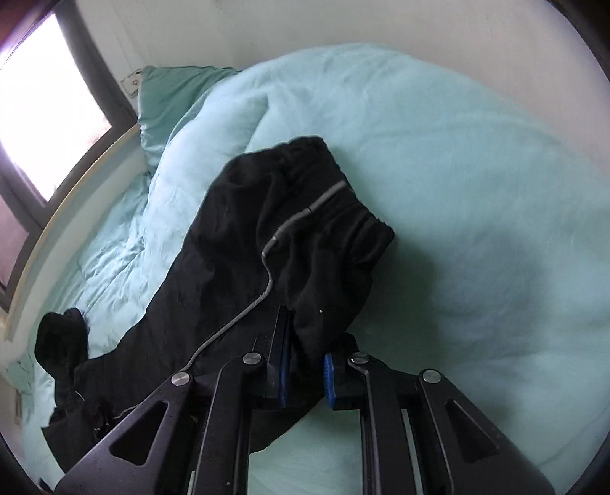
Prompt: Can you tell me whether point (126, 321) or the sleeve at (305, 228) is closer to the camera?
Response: The sleeve at (305, 228)

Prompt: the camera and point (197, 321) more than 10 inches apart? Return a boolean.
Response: False

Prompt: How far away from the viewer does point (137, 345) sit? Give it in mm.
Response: About 233 millimetres

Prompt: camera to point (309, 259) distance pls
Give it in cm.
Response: About 10 centimetres

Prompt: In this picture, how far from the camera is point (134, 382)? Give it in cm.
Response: About 22 centimetres

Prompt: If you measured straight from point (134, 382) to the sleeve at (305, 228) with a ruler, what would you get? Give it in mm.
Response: About 309 millimetres

